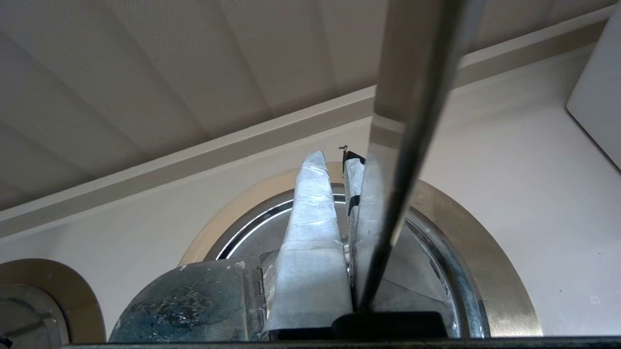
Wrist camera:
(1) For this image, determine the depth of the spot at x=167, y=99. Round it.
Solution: 11 inches.
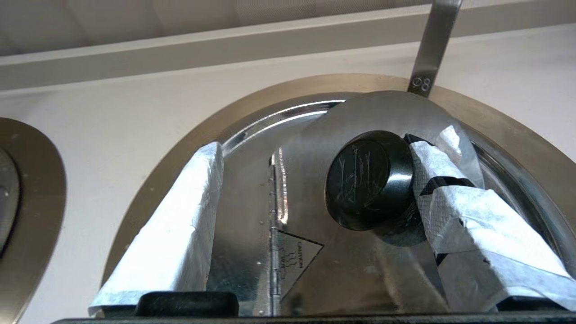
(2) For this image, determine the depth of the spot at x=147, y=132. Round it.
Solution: 9 inches.
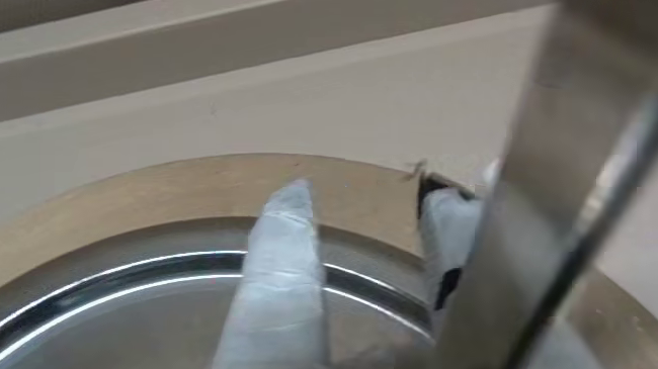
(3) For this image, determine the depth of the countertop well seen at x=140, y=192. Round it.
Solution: 8 inches.
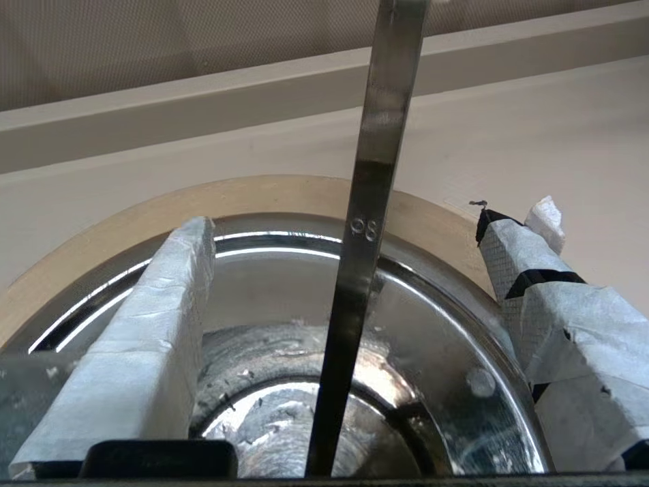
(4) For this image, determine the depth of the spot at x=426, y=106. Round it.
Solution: 10 inches.
